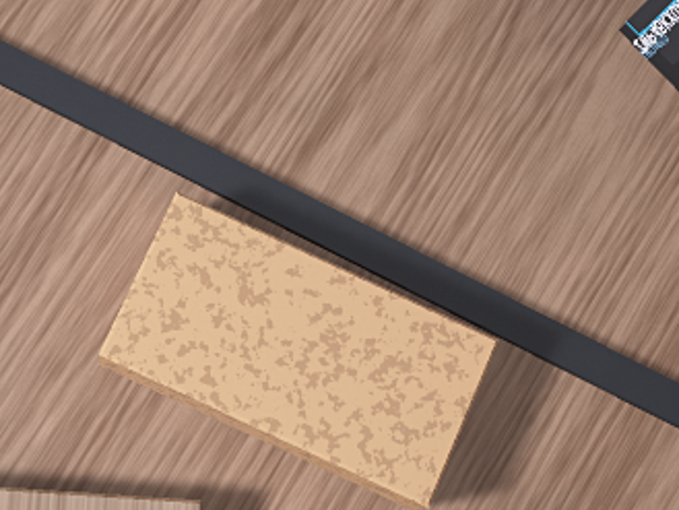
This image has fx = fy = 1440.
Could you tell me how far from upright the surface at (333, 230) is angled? roughly 90°
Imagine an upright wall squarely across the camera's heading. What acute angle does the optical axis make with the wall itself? roughly 14°
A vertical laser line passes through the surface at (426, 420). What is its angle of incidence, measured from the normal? roughly 0°
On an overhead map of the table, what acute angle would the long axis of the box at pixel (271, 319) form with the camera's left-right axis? roughly 24°
